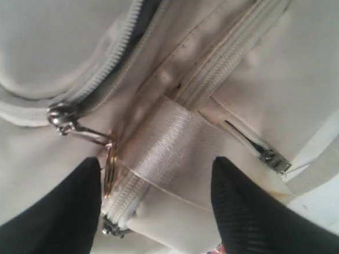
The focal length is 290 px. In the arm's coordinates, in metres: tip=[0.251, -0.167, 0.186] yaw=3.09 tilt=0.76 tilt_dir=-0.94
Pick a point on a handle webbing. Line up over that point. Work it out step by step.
Handle webbing: at (170, 149)
Spot straight below the gripper: (175, 175)
Offset right in the picture: about -0.001 m
Offset up in the picture: about 0.013 m
Picture right, in the arm's axes = (cos(yaw), sin(yaw)) = (cos(3.09), sin(3.09)) = (-0.999, 0.052)
Picture up, in the arm's axes = (-sin(yaw), cos(yaw)) = (-0.052, -0.999)
Move = offset right * picture right + offset up * picture up = -0.001 * (-0.999, 0.052) + 0.013 * (-0.052, -0.999) = (0.000, -0.013) m
Target = tip + move = (0.251, -0.167) + (0.000, -0.013) = (0.251, -0.180) m
Distance to move = sqrt(0.000^2 + (-0.013)^2) = 0.013 m
Lined up already (within 0.02 m)? 0.013 < 0.02, so yes
